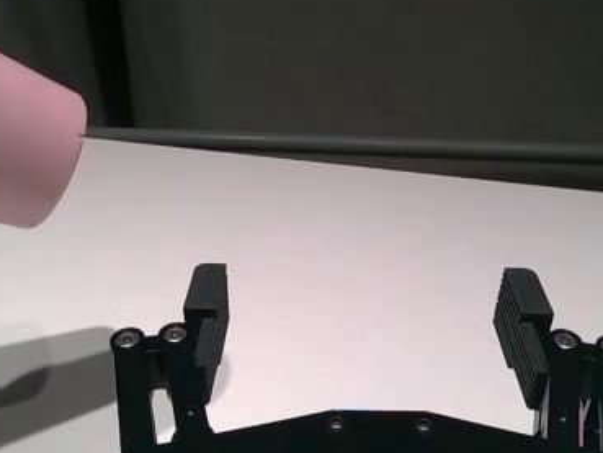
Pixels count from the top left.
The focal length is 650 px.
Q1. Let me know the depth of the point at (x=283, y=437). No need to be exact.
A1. about 11 cm

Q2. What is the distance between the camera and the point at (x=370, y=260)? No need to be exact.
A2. about 37 cm

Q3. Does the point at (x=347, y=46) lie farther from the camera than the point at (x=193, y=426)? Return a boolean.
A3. true

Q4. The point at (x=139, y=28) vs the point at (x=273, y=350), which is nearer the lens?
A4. the point at (x=273, y=350)

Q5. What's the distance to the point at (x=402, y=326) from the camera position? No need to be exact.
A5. about 32 cm

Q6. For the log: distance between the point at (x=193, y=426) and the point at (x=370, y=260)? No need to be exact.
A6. about 25 cm

